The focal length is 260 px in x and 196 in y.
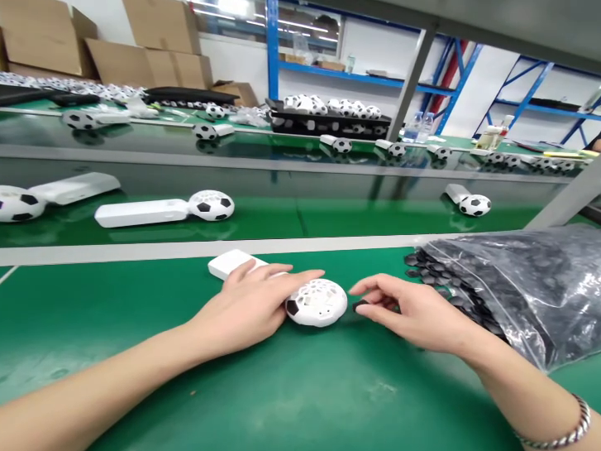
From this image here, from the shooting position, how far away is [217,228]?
48.3 cm

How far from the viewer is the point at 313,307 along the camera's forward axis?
0.813 ft

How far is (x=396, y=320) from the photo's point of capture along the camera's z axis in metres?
0.209

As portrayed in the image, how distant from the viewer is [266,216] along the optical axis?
0.586m

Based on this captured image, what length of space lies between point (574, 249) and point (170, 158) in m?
1.187

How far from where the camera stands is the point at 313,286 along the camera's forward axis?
0.861 ft

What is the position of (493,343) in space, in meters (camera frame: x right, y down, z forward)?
(0.150, 0.123, 0.171)

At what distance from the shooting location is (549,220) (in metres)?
0.426

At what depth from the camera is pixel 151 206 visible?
0.442 metres

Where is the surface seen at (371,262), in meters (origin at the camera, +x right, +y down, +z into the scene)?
(0.107, 0.076, 0.380)

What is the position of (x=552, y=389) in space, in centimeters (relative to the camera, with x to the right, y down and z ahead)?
(18.5, 16.1, 15.1)

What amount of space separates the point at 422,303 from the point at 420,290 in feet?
0.050

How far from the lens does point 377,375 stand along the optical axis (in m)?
0.233

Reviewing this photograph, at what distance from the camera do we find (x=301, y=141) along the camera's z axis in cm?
110.4
